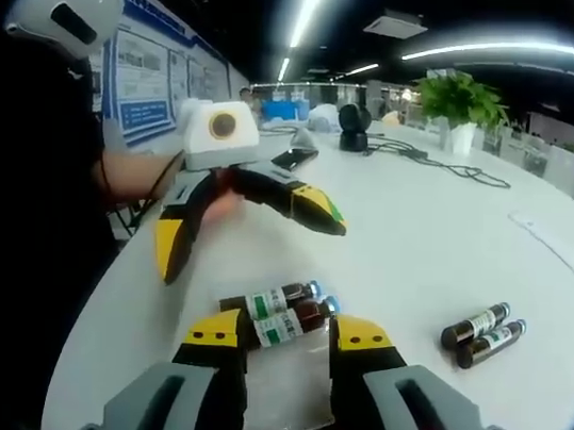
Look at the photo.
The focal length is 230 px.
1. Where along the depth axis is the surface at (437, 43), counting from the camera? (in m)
2.716
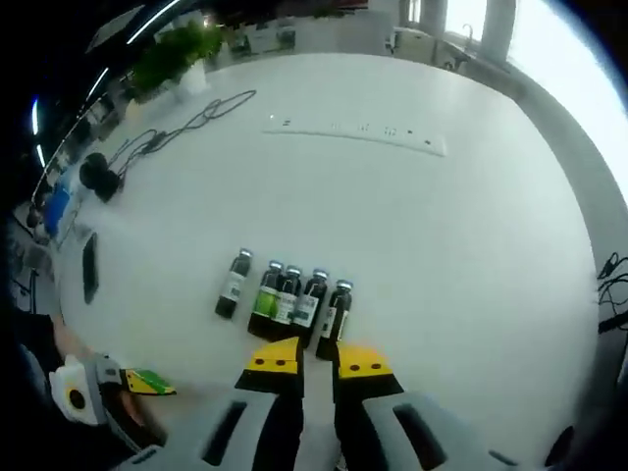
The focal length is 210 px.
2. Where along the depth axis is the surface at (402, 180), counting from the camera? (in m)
0.230
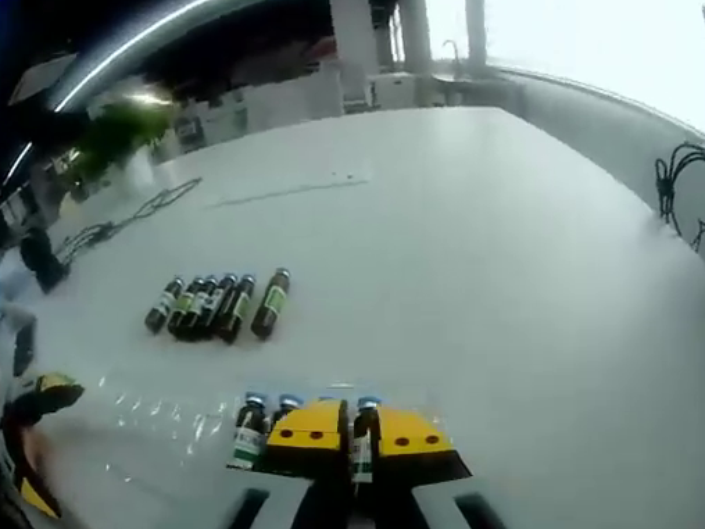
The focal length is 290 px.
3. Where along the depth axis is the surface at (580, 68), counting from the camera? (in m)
0.644
